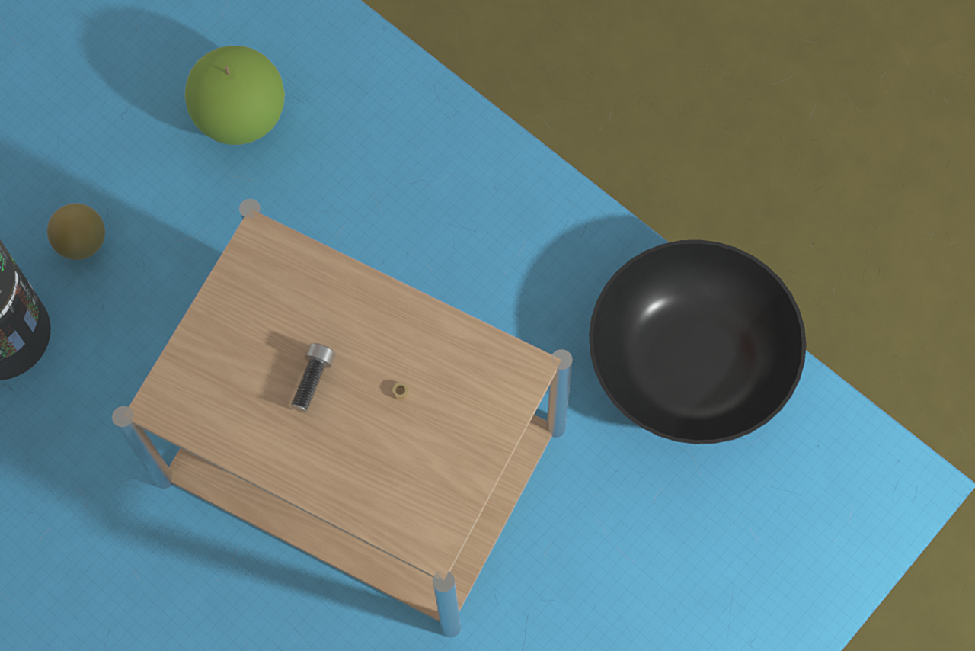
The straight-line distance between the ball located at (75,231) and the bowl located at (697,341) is 0.47 m.
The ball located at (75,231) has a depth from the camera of 1.39 m.
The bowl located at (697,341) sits 1.40 m from the camera.
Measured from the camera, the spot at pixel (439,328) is 1.24 m away.
